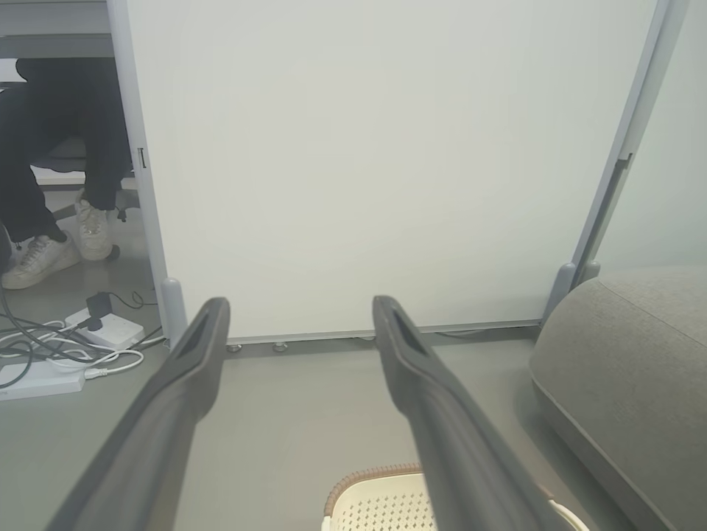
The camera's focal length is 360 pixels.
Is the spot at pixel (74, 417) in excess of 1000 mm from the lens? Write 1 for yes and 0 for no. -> 0
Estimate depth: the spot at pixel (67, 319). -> About 910 mm.
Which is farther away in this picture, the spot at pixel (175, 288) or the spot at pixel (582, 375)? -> The spot at pixel (175, 288).
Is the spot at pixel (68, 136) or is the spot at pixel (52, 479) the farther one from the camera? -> The spot at pixel (68, 136).
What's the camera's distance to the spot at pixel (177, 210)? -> About 672 mm.
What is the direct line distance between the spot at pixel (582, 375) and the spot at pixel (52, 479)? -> About 931 mm.
